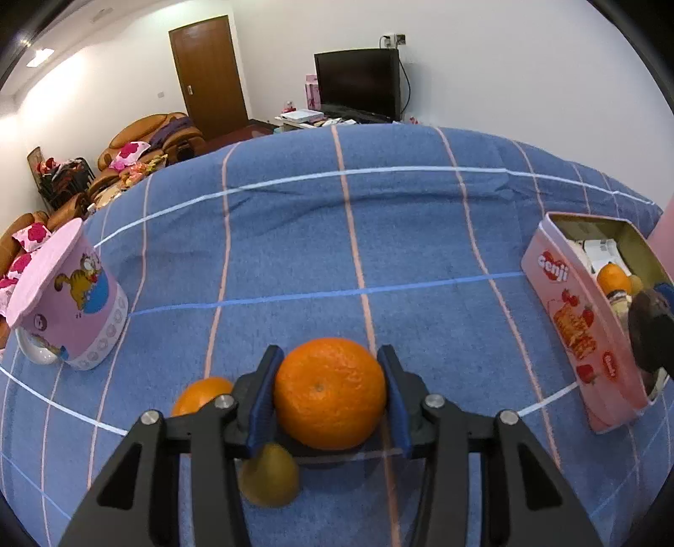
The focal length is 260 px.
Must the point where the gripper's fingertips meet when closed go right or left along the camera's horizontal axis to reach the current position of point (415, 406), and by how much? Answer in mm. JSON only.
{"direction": "right", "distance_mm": 29}

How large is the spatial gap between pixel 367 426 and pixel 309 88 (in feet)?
7.509

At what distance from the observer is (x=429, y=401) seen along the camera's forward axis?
0.075m

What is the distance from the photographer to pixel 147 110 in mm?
2256

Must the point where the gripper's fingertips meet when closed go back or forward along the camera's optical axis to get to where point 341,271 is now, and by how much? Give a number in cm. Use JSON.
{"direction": "forward", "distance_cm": 3.3}

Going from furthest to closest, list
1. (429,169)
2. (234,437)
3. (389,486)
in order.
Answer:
1. (429,169)
2. (389,486)
3. (234,437)

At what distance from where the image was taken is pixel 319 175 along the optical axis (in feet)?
0.571

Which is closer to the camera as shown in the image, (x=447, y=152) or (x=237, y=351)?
(x=237, y=351)

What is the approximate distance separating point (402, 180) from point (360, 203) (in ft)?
0.119

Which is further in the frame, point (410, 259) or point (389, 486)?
point (410, 259)

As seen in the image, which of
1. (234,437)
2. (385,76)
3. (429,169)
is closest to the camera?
(234,437)

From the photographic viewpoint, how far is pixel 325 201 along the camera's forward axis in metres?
0.175

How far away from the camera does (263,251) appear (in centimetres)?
17.4

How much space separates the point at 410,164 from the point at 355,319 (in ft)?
0.401

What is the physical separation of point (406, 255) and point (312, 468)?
138mm

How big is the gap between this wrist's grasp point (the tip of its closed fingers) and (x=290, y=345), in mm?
22

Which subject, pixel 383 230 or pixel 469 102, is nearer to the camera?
pixel 383 230

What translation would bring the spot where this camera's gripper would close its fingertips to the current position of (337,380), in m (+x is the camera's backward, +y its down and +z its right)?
(0.042, -0.002, 0.003)

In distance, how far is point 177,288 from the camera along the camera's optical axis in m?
0.168

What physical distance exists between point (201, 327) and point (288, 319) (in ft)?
0.183

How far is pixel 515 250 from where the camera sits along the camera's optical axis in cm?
16.5

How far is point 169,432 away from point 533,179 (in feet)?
0.979

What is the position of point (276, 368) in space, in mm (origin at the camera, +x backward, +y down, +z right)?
(-102, 33, -22)

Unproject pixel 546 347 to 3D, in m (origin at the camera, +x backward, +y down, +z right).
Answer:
(-0.115, 0.037, 0.135)

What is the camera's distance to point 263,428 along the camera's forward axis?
3.06 inches

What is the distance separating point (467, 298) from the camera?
0.145m

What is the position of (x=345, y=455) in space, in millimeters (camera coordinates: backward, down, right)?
(-97, 74, 7)
